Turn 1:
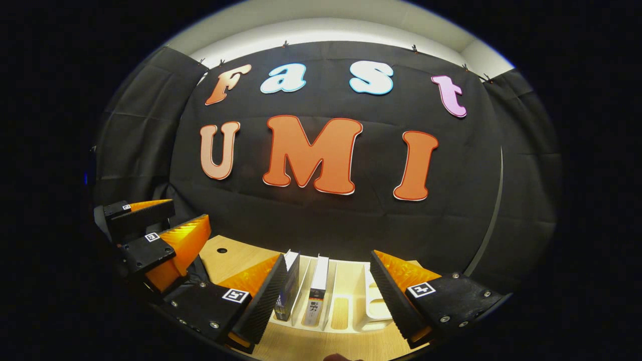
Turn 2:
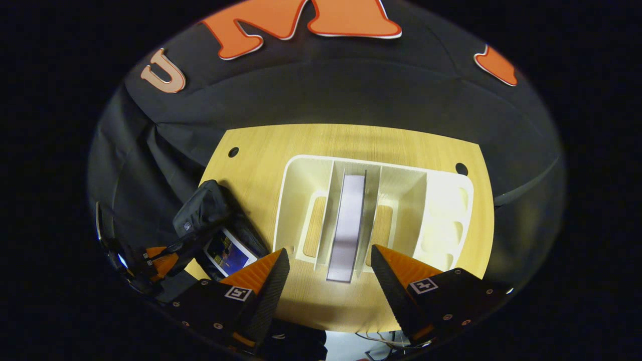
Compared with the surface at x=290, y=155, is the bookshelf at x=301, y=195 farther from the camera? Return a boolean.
False
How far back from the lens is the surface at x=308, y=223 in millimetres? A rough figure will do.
410 mm
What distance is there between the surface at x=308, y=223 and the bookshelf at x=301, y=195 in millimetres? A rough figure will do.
100 mm
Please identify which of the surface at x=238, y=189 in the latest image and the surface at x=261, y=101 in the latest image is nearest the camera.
The surface at x=261, y=101 in the latest image
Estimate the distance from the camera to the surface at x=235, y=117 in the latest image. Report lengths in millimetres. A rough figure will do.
499 mm
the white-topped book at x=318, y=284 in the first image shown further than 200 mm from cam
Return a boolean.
True
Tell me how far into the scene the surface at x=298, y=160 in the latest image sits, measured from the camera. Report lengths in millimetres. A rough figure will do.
277 mm
